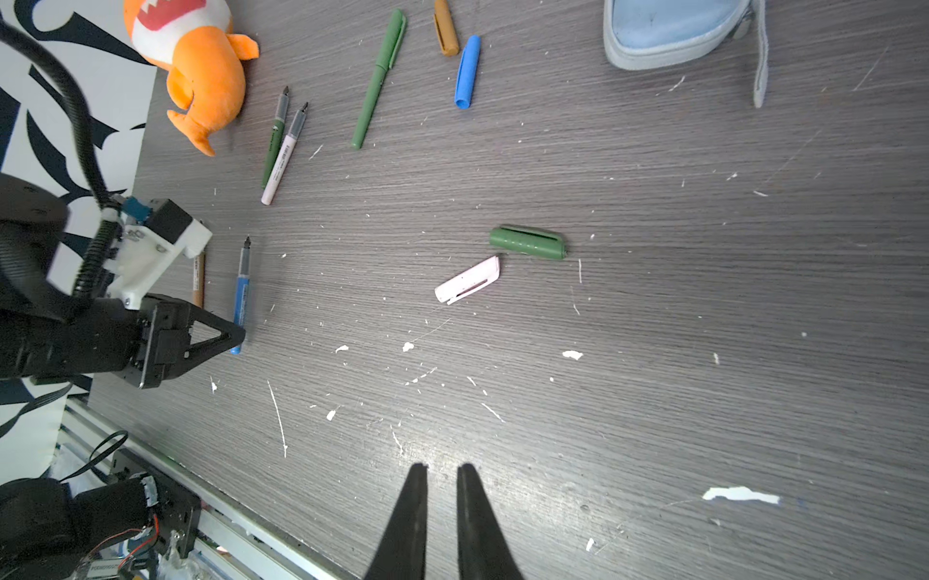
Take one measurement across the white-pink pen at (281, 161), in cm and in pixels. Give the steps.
Actual span ~ 12.1 cm
Edges: (265, 204), (304, 103)
Apparent span = sqrt((304 - 265)**2 + (204 - 103)**2) = 108 px
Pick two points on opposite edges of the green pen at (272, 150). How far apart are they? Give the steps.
Actual span ~ 12.0 cm
Edges: (265, 186), (287, 86)
Apparent span = sqrt((287 - 265)**2 + (186 - 86)**2) = 102 px
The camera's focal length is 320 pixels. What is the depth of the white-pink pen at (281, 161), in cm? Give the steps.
Distance = focal length * actual span / apparent span = 320 * 12.1 / 108 = 35.9 cm
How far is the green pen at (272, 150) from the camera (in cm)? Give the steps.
Distance = focal length * actual span / apparent span = 320 * 12.0 / 102 = 37.6 cm
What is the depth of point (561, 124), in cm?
25.6
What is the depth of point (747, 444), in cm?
18.6
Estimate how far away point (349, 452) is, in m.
0.303
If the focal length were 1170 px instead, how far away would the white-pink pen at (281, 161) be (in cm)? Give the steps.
Distance = focal length * actual span / apparent span = 1170 * 12.1 / 108 = 131.1 cm
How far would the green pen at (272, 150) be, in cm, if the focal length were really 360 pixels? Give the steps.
Distance = focal length * actual span / apparent span = 360 * 12.0 / 102 = 42.4 cm
